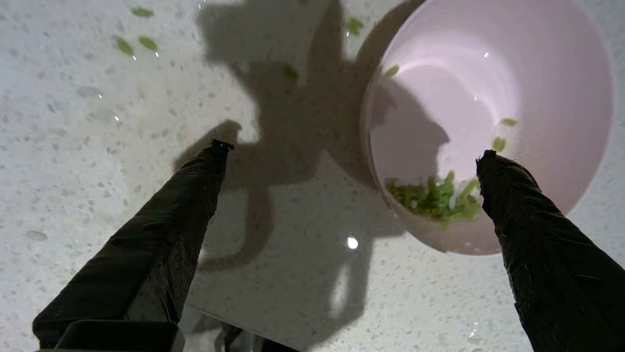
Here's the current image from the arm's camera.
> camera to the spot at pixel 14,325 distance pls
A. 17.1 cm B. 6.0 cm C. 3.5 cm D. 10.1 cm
A
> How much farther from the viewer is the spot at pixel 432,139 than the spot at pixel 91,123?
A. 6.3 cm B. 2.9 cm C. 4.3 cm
C
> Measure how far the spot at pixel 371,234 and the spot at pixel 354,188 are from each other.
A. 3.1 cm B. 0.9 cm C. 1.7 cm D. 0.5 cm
A
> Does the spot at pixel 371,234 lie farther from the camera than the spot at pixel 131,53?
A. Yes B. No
A
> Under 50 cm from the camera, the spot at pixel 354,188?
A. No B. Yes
B
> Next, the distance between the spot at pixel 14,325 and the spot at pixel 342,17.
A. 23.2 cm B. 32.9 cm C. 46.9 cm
A
